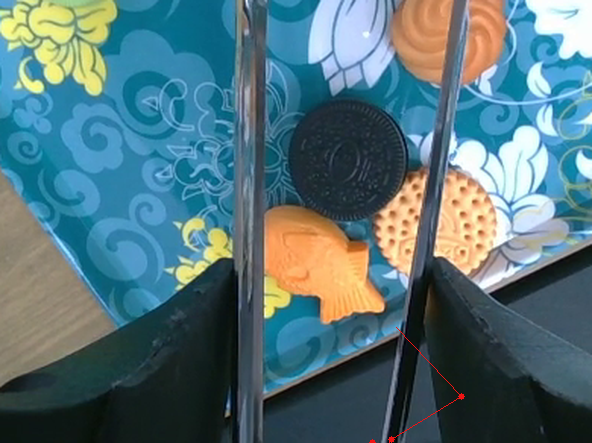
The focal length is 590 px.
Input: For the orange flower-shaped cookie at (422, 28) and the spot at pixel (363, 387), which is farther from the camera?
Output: The spot at pixel (363, 387), I'd say.
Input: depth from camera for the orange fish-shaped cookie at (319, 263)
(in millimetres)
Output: Close to 238 millimetres.
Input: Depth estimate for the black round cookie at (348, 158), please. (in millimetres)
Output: The camera is 220 millimetres from the black round cookie at (348, 158).
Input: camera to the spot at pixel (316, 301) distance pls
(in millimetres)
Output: 260 millimetres from the camera.
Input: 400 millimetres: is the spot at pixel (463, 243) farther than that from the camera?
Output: No.
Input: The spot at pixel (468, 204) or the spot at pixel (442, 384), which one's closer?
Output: That's the spot at pixel (442, 384).
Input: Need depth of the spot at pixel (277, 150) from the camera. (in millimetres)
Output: I'd say 242 millimetres.
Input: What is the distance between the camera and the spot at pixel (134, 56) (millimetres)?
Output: That's 238 millimetres.
